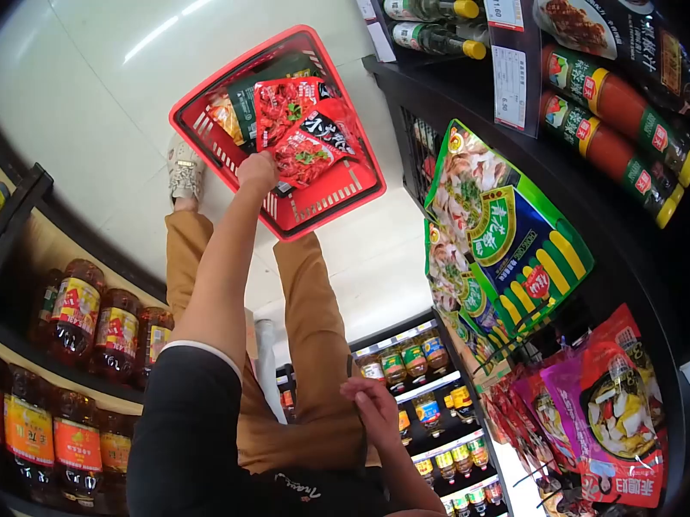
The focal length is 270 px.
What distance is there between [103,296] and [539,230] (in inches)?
40.26

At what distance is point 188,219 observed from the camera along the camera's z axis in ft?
1.784

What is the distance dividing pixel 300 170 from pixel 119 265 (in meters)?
0.670

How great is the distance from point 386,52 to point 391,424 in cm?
68.5

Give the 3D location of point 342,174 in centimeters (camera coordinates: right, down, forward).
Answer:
(-0.4, -21.4, 66.0)

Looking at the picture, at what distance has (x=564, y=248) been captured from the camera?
205 millimetres

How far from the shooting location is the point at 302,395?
544 mm

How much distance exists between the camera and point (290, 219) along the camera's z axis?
0.668m

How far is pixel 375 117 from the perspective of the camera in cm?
69.6

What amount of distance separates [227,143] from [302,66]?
22.4cm

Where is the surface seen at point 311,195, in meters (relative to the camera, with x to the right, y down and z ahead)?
(-0.085, -0.162, 0.665)

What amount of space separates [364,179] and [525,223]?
0.439 meters

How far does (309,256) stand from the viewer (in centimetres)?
74.4

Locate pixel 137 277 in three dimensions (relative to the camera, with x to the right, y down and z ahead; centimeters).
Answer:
(-70.6, 6.2, 70.2)

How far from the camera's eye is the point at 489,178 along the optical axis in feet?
0.900

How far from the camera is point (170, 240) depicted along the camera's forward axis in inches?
21.19

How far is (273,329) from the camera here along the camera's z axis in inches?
49.96
